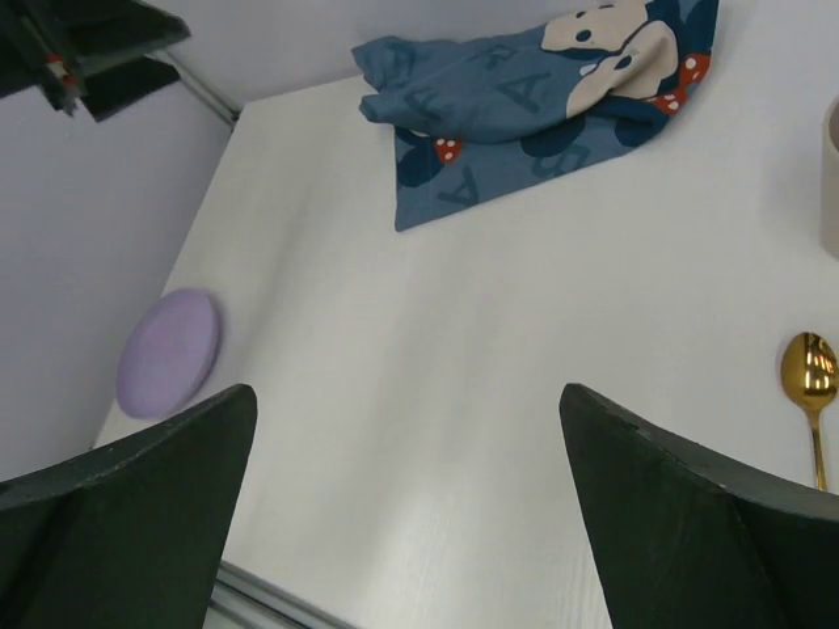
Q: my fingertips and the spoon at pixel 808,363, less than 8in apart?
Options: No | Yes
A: No
